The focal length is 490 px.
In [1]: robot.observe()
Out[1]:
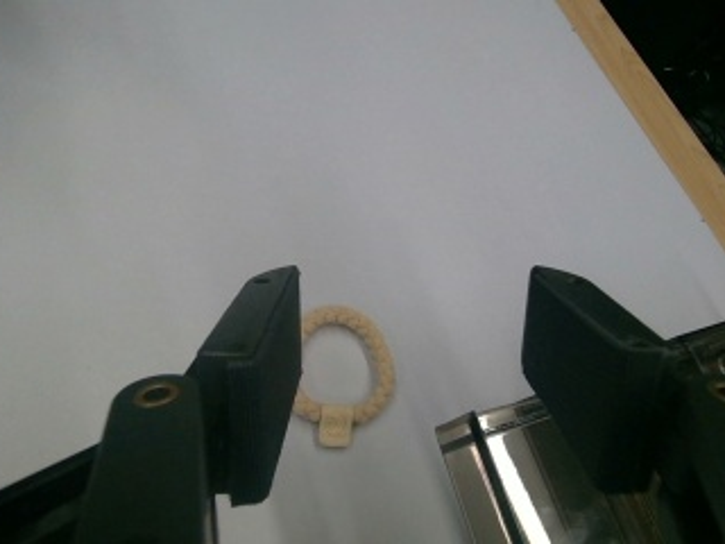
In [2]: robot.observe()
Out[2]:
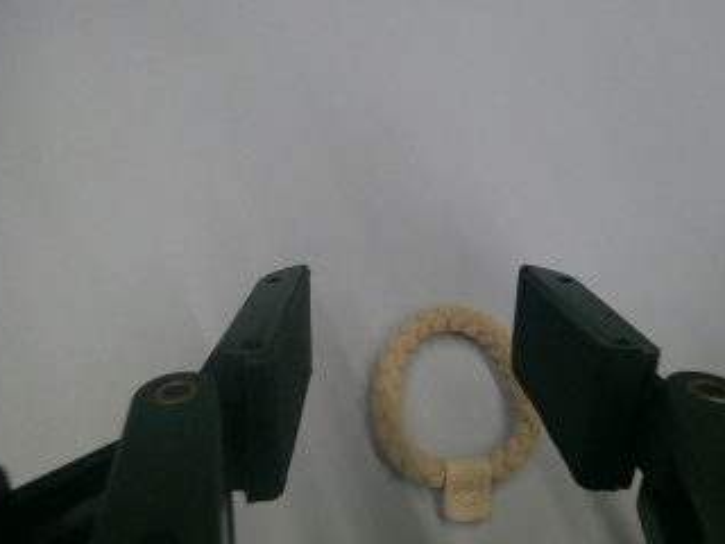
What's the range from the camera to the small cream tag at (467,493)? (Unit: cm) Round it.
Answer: 14
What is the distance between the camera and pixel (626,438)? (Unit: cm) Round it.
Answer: 7
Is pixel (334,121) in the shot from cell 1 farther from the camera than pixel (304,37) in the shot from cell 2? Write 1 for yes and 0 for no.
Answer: 1
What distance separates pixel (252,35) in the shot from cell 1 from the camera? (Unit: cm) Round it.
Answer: 31
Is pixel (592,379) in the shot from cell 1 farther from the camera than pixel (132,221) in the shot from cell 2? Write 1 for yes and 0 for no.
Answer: 0
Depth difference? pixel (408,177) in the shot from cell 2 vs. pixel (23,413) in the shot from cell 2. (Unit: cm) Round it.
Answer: 5
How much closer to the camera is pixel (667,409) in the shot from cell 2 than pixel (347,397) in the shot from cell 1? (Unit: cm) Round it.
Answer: 16
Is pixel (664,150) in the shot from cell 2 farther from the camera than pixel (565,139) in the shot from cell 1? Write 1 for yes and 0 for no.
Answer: 0
